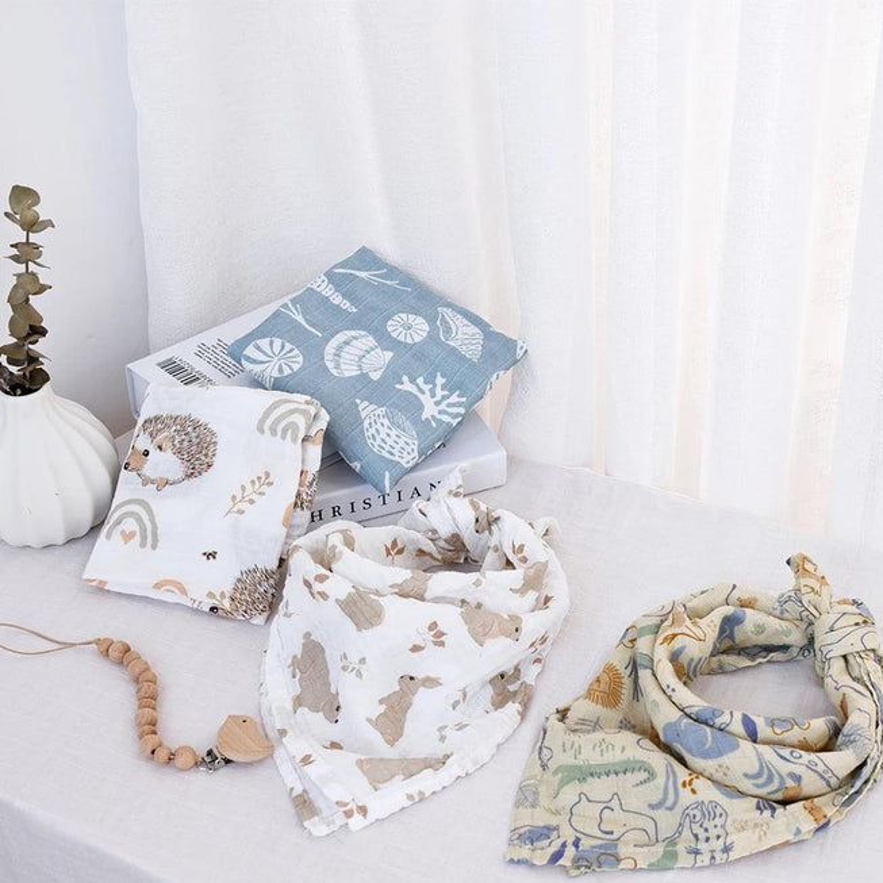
> Along its longest axis, how long is the stack of book at (334, 467)? I need it in centimeters. Digits only.
29
> For a two-finger grasp, how wide is the blue patterned muslin cloth at (377, 361)? I need it in centimeters. Digits only.
18
> Which is farther away in this picture, the animal print scarf at (714, 753) or the blue patterned muslin cloth at (377, 361)?
blue patterned muslin cloth
